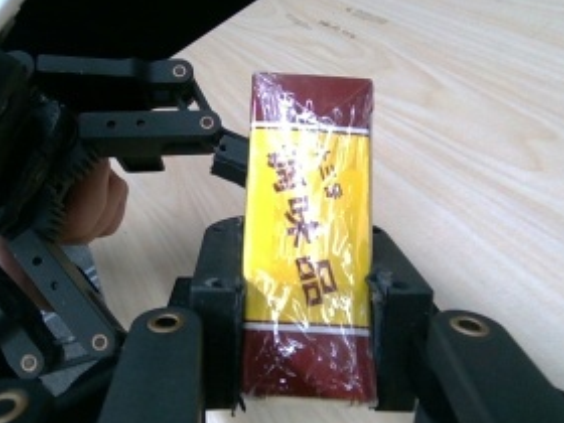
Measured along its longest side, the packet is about 6.3 cm.
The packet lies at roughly 8.4 cm from the camera.
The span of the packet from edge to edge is 2.4 cm.
